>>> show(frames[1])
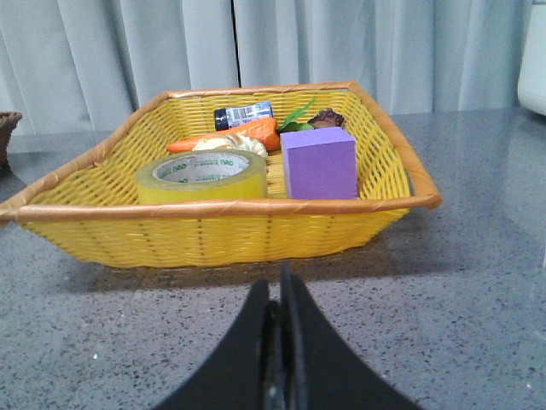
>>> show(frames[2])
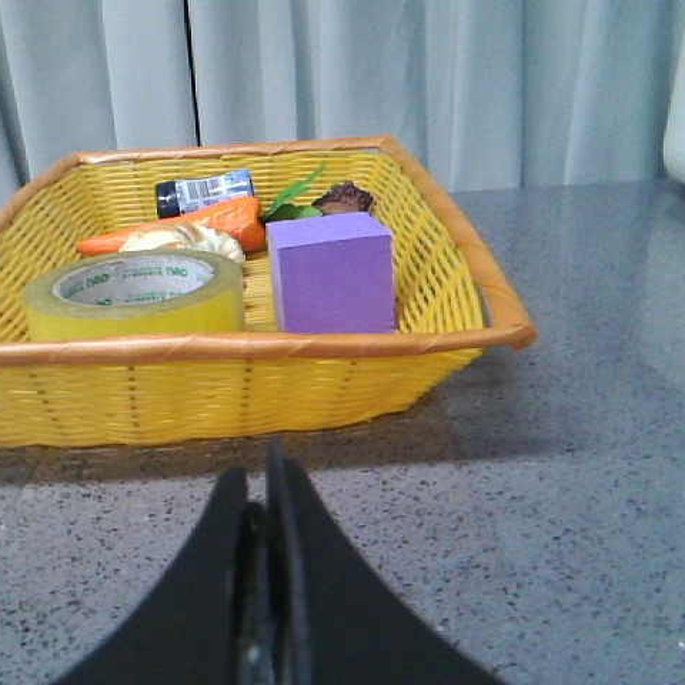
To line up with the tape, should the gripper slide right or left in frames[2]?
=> left
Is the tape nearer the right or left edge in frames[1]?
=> left
